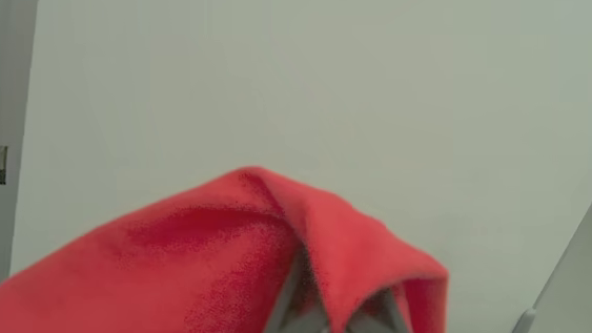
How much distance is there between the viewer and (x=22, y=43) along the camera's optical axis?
0.428 metres

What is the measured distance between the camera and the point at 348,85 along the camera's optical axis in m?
0.594

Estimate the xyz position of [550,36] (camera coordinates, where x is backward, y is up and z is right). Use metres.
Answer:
(-0.729, 0.184, 0.360)

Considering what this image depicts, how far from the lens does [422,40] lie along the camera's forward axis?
0.616 metres

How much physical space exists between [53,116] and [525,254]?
0.863m

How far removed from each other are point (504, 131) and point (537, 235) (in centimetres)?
31.1

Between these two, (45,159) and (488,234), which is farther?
(488,234)

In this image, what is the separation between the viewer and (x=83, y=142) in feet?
1.570

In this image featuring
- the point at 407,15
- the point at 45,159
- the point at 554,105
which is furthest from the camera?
the point at 554,105

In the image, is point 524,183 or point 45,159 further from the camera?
point 524,183

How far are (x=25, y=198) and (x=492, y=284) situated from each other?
814 mm

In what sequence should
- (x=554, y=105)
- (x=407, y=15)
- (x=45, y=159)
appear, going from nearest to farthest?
(x=45, y=159)
(x=407, y=15)
(x=554, y=105)

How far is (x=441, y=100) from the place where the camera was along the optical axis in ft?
2.217

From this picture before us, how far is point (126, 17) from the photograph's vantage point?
0.451 metres

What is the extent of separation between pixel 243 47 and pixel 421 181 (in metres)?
0.341

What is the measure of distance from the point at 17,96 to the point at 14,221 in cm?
11.9

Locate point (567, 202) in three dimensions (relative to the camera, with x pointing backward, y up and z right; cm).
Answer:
(-97.0, -6.9, 52.3)

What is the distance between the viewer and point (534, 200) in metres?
0.903

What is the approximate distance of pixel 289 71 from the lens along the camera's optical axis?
0.549 metres

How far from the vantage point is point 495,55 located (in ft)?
2.267

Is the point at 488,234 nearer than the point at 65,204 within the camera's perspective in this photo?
No

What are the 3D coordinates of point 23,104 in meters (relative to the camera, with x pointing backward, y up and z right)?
(-0.446, 0.051, -0.228)

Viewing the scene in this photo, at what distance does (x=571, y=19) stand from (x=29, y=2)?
26.96 inches
